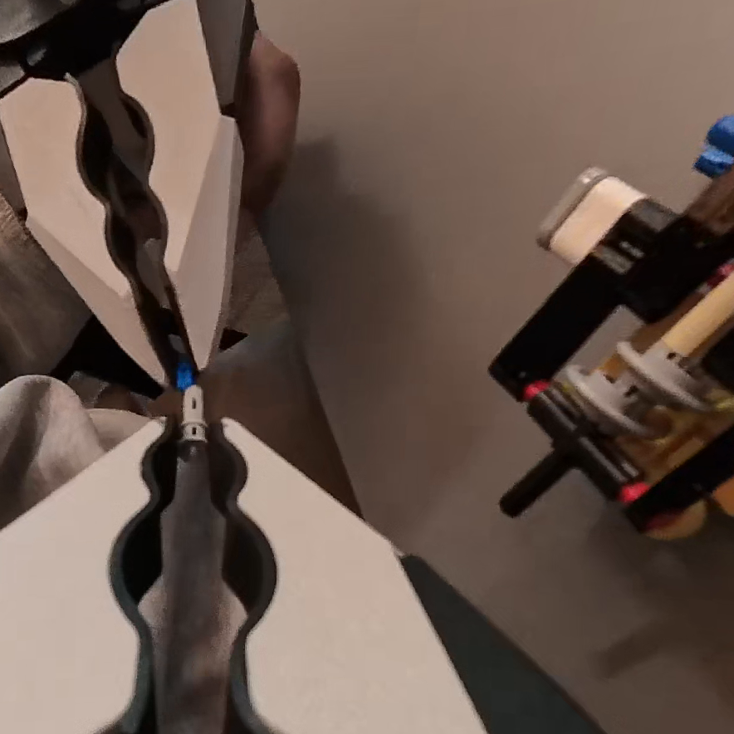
closest to cam between the point at (335, 430) and the point at (237, 31)?
Answer: the point at (237, 31)
is the camera less than 8 cm away from the point at (702, 212)
Answer: no
How much farther from the viewer is the point at (229, 597) than the point at (23, 527), in centimetres?
Answer: approx. 15.0 cm
What's the distance from my viewpoint to the point at (506, 180), in centimetres?
Answer: approx. 21.3 cm
